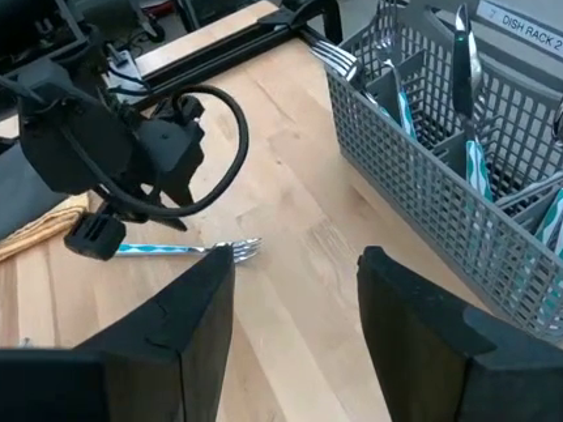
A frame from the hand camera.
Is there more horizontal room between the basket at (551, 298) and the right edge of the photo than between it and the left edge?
no
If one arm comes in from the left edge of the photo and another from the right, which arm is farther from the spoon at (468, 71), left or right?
left
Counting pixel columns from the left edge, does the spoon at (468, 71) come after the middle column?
yes
